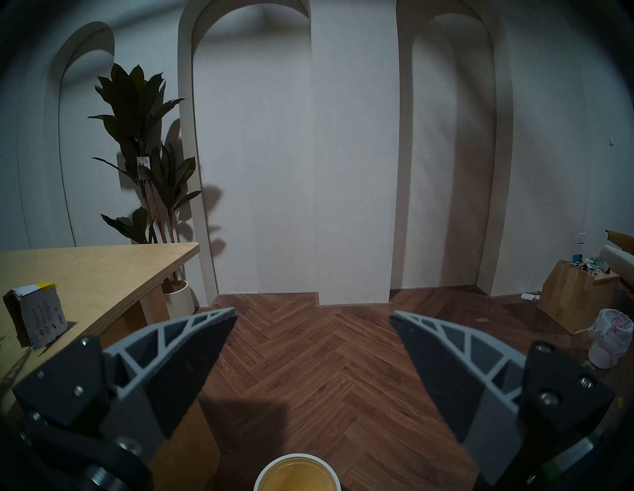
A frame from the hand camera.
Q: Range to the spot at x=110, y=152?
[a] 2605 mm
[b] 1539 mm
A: b
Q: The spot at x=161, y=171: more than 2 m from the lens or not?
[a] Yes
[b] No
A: b
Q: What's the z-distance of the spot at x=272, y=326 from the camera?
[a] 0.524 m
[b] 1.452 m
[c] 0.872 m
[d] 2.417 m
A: b
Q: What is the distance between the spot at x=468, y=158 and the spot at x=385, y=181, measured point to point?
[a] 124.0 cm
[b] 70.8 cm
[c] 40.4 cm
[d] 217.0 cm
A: b
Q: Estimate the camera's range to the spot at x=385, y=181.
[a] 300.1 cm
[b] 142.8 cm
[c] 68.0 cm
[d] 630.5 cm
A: b
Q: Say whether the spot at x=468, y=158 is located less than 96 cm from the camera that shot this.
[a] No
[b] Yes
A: a
